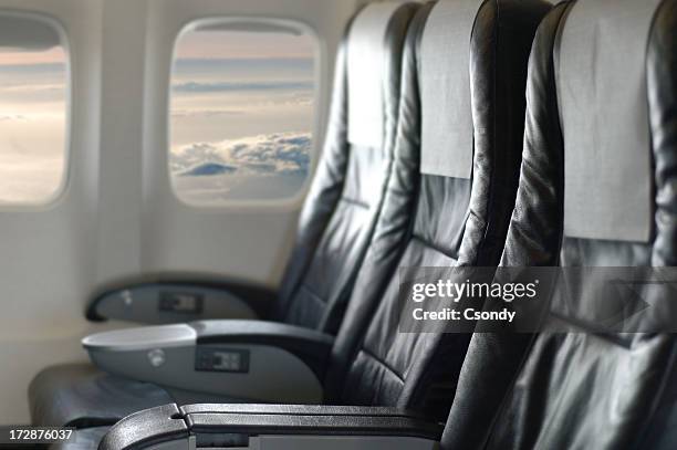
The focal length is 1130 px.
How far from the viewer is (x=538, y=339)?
6.55 feet

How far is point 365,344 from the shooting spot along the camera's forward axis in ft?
9.00

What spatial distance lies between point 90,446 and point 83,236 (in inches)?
44.5

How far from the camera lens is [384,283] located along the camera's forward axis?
9.19 feet

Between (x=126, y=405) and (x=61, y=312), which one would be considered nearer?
(x=126, y=405)

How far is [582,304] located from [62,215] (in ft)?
6.96

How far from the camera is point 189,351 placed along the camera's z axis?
2969 mm

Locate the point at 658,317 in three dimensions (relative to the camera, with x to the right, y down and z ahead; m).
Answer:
(0.47, 0.14, 1.68)

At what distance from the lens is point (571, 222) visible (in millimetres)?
1894

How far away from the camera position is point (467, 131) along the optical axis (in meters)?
2.35

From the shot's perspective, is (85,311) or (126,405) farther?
(85,311)

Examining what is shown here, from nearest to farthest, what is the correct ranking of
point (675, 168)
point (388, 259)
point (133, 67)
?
point (675, 168) → point (388, 259) → point (133, 67)

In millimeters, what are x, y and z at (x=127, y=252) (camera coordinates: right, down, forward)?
(-674, 88, 3623)

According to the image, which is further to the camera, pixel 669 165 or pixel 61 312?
pixel 61 312

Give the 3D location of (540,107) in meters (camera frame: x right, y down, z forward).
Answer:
(0.35, -0.20, 1.97)

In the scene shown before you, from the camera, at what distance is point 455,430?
6.88 feet

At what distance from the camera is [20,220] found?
139 inches

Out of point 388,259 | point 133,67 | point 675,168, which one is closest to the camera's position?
point 675,168

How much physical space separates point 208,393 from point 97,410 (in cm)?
30

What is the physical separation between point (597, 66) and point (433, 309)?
2.55ft

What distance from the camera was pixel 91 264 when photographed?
362cm

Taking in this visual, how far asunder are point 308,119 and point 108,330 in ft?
3.08

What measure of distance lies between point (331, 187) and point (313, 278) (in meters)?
0.28
